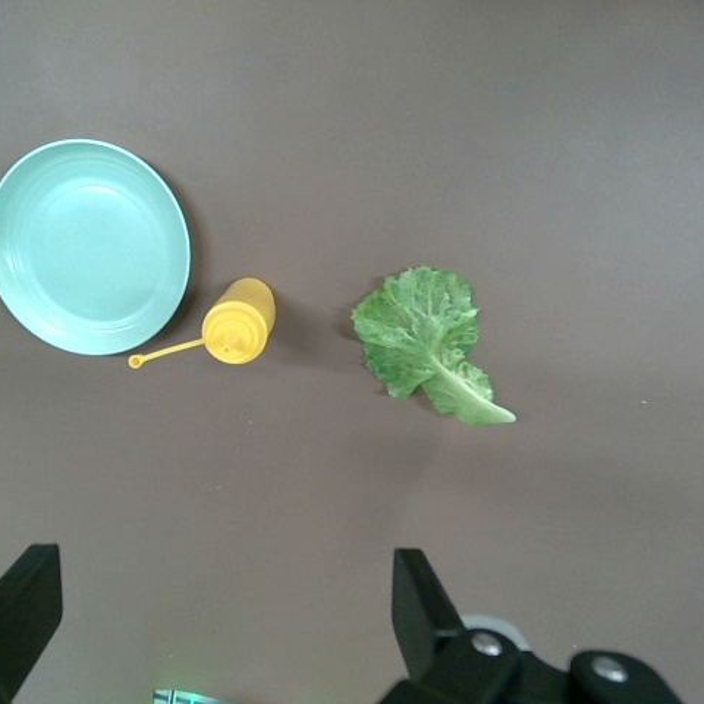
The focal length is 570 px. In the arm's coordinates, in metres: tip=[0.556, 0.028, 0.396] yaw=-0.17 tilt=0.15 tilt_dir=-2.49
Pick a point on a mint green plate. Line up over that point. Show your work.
Mint green plate: pixel (87, 242)
Spot straight below the gripper: (295, 324)
Offset right in the image: about -0.199 m
Offset up in the image: about 0.080 m
Image right, in the arm's axes = (cos(yaw), sin(yaw)) = (cos(-0.17), sin(-0.17)) = (0.986, -0.169)
Image up, in the arm's axes = (-sin(yaw), cos(yaw)) = (0.169, 0.986)
Move = offset right * image right + offset up * image up = -0.199 * (0.986, -0.169) + 0.080 * (0.169, 0.986) = (-0.183, 0.113) m
New position = tip + move = (0.556, 0.028) + (-0.183, 0.113) = (0.373, 0.141) m
Distance to move = sqrt((-0.183)^2 + 0.113^2) = 0.215 m
Lined up to begin with (within 0.02 m)? 0.215 >= 0.02, so no
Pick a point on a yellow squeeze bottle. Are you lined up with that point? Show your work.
Yellow squeeze bottle: pixel (241, 319)
Spot straight below the gripper: (295, 324)
Offset right in the image: about -0.032 m
Offset up in the image: about 0.029 m
Image right, in the arm's axes = (cos(yaw), sin(yaw)) = (cos(-0.17), sin(-0.17)) = (0.986, -0.169)
Image up, in the arm's axes = (-sin(yaw), cos(yaw)) = (0.169, 0.986)
Move = offset right * image right + offset up * image up = -0.032 * (0.986, -0.169) + 0.029 * (0.169, 0.986) = (-0.027, 0.034) m
New position = tip + move = (0.556, 0.028) + (-0.027, 0.034) = (0.529, 0.062) m
Distance to move = sqrt((-0.027)^2 + 0.034^2) = 0.043 m
Lined up (within 0.02 m)? 0.043 >= 0.02, so no
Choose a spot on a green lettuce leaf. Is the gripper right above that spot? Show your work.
Green lettuce leaf: pixel (417, 329)
Spot straight below the gripper: (295, 324)
Offset right in the image: about 0.114 m
Offset up in the image: about 0.000 m
Image right, in the arm's axes = (cos(yaw), sin(yaw)) = (cos(-0.17), sin(-0.17)) = (0.986, -0.169)
Image up, in the arm's axes = (-sin(yaw), cos(yaw)) = (0.169, 0.986)
Move = offset right * image right + offset up * image up = 0.114 * (0.986, -0.169) + 0.000 * (0.169, 0.986) = (0.112, -0.019) m
New position = tip + move = (0.556, 0.028) + (0.112, -0.019) = (0.668, 0.009) m
Distance to move = sqrt(0.112^2 + (-0.019)^2) = 0.114 m
Lined up (within 0.02 m)? 0.114 >= 0.02, so no
